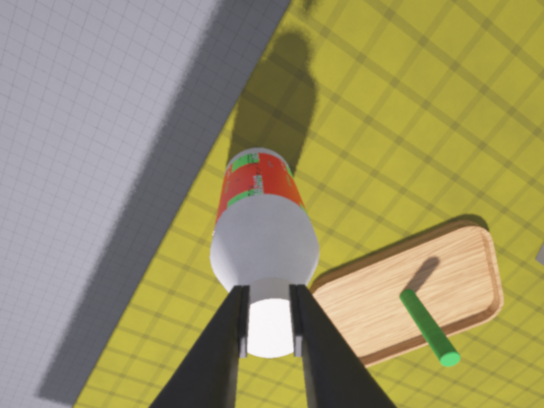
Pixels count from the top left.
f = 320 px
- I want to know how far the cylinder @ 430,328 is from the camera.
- 11.2 inches.
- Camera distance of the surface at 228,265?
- 5.8 inches.
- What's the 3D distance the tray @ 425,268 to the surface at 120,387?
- 14.3 inches.
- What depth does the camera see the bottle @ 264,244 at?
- 5.7 inches.
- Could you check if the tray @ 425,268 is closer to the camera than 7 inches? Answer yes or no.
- No.
